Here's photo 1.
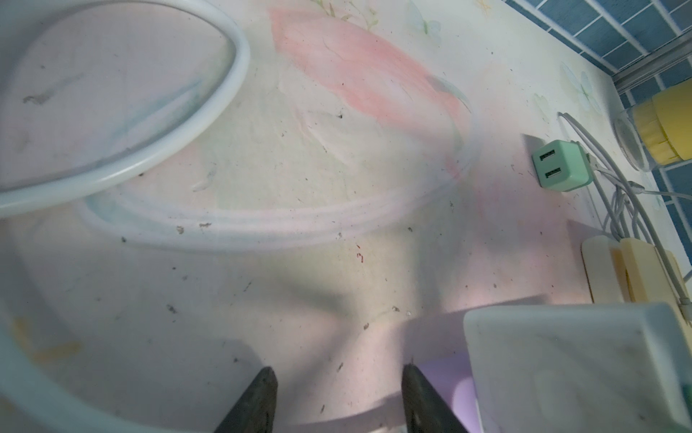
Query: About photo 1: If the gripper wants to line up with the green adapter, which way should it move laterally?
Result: right
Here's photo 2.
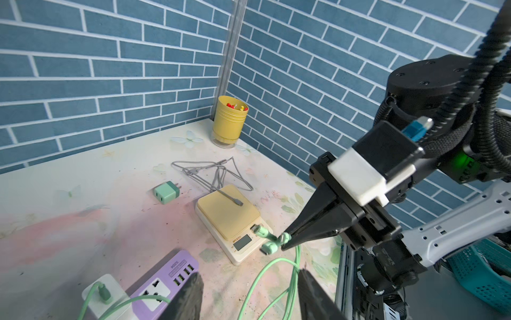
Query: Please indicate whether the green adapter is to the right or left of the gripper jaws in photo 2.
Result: left
